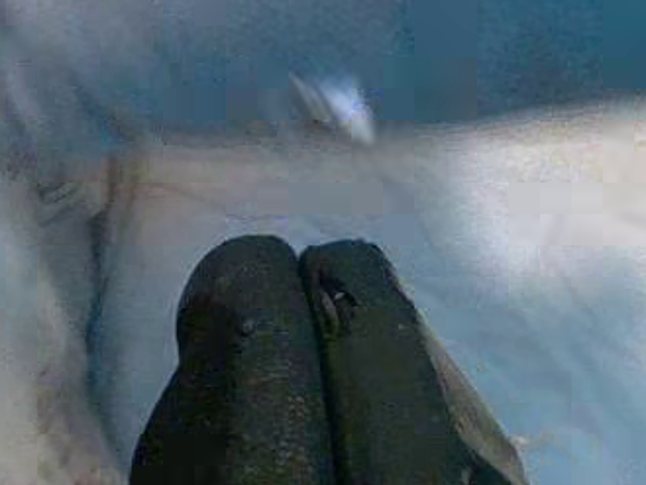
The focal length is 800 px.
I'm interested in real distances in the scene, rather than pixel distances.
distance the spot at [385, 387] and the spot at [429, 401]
Close to 4 mm.
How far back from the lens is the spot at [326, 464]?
It's 64 mm away.
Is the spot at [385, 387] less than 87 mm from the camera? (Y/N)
Y
